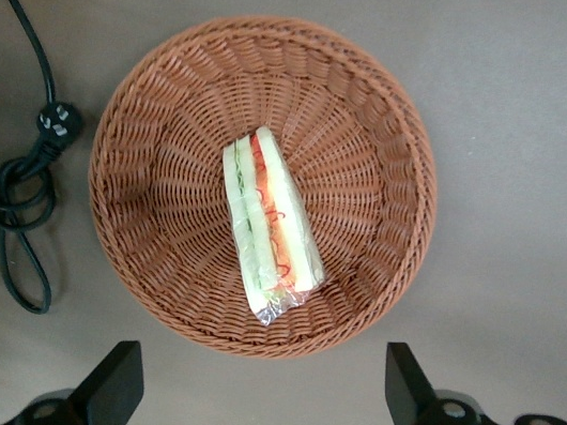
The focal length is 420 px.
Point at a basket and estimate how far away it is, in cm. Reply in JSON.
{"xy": [381, 146], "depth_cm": 36.1}
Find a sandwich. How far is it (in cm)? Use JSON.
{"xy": [269, 223], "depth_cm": 31.0}
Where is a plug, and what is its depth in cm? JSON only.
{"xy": [59, 124], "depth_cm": 35.9}
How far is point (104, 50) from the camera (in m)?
0.374
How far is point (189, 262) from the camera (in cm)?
41.1
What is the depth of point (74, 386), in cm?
47.3
